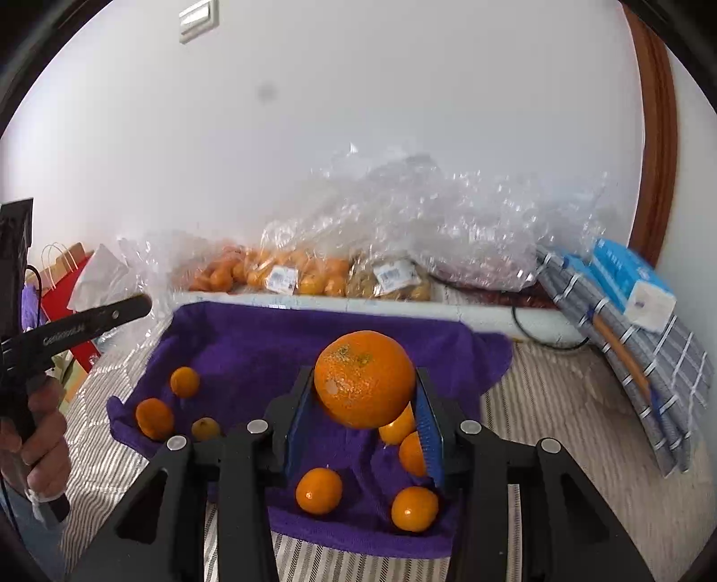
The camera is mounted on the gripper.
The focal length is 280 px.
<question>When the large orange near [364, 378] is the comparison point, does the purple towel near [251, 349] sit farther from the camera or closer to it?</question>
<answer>Farther</answer>
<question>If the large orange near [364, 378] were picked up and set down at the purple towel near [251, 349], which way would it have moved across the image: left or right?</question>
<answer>Left</answer>
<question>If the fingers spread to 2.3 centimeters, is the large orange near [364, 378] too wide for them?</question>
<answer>Yes</answer>
